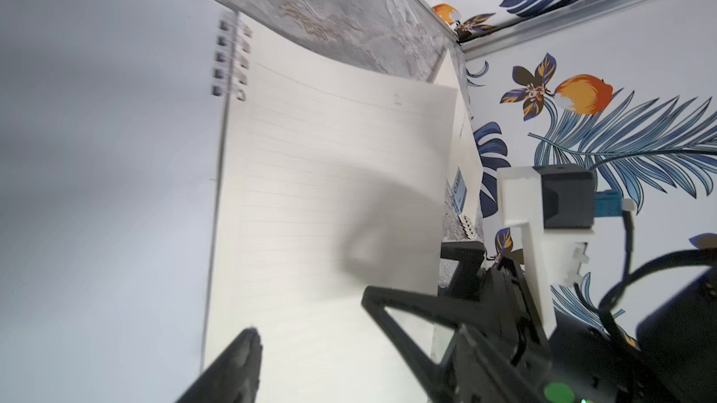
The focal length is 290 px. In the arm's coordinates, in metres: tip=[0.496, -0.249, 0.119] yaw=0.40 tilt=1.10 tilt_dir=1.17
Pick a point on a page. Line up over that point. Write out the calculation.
Page: at (311, 251)
Spot straight below the gripper: (205, 307)
Offset right in the image ≈ 0.073 m
Offset up in the image ≈ 0.026 m
Image right, in the arm's axes = (cos(yaw), sin(yaw)) = (cos(0.40), sin(0.40)) = (0.921, 0.389)
Image up, in the arm's axes = (-sin(yaw), cos(yaw)) = (-0.389, 0.921)
Move = offset right * image right + offset up * image up = 0.073 * (0.921, 0.389) + 0.026 * (-0.389, 0.921) = (0.057, 0.052) m
Target = tip + move = (0.496, -0.249) + (0.057, 0.052) = (0.553, -0.197) m
Length of the move = sqrt(0.057^2 + 0.052^2) = 0.077 m
Lined up before the move (within 0.02 m)? 0.077 >= 0.02, so no
